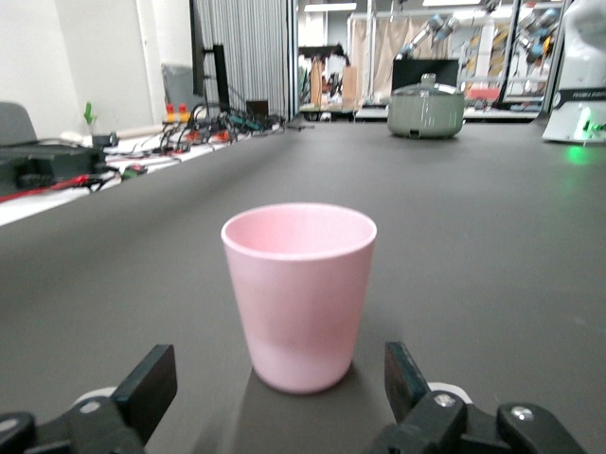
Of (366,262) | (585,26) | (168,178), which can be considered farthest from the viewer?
(585,26)

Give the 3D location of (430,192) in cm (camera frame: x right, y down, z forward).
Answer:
(19.0, -5.9, 56.1)

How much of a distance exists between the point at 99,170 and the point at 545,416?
76.1 cm

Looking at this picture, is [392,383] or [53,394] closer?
[392,383]

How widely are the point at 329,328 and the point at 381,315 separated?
0.09 meters

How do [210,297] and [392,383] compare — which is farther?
[210,297]

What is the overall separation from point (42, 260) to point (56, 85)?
2.83 m

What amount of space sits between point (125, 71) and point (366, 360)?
2948 millimetres

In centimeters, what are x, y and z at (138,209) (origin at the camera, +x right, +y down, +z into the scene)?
(-22.8, -2.9, 49.8)

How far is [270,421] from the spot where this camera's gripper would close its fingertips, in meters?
0.03

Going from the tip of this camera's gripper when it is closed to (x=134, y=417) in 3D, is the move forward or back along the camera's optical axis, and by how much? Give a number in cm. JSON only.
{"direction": "back", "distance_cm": 4.9}

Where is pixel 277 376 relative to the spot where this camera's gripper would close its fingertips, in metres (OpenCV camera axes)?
(-0.004, 0.012, 0.022)

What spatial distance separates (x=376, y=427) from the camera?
168 mm

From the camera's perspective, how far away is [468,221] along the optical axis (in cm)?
43.1

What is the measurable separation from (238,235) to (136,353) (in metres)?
0.10

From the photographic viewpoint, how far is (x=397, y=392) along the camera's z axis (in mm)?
133

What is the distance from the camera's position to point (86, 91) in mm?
2673

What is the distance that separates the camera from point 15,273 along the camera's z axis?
0.32 meters

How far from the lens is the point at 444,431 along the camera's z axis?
9.2cm

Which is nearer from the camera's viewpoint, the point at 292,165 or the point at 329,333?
the point at 329,333

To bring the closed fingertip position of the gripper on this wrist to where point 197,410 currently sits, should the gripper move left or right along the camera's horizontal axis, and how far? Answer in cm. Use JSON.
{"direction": "left", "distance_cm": 4.3}

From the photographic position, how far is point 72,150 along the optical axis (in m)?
0.66

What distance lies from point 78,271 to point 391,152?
78.3cm

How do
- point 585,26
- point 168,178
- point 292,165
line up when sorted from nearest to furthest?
point 168,178 < point 292,165 < point 585,26

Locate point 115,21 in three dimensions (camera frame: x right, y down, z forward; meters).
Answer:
(-1.284, -1.419, 2.456)

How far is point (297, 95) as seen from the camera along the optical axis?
187.6cm

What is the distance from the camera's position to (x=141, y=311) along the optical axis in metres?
0.26
